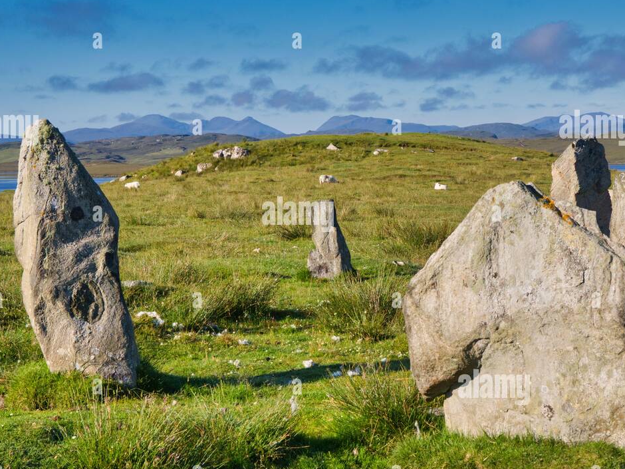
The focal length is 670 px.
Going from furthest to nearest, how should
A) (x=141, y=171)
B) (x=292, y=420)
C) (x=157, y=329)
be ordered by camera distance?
(x=141, y=171)
(x=157, y=329)
(x=292, y=420)

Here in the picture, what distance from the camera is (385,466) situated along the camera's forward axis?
628cm

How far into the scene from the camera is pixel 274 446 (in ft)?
21.4

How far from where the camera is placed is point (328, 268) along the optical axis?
16.5 m

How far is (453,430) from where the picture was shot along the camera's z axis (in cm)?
653

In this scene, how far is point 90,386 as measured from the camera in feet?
27.5

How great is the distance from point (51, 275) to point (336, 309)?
221 inches

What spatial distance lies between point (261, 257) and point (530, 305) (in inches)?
536

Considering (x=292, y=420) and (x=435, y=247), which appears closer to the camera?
(x=292, y=420)

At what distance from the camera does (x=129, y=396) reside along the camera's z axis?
8.50 m

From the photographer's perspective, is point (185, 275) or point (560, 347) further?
point (185, 275)

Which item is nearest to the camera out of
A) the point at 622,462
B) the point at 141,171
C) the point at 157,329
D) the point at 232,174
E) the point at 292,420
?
the point at 622,462

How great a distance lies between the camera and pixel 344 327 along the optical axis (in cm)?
1214

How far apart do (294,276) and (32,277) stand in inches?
351

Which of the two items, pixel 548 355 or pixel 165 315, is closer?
pixel 548 355

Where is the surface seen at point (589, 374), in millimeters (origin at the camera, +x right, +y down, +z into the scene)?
(2406, 1220, 5872)

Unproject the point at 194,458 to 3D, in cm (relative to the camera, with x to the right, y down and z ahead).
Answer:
(-106, 201, 598)

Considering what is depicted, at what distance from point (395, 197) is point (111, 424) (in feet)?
99.9

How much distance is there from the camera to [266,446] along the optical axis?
21.0 feet

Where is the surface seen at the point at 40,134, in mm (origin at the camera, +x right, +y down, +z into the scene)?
(-3557, -1306, 8735)

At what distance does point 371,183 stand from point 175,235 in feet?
68.9

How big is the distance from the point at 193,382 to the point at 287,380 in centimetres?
133

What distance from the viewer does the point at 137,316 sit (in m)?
12.1
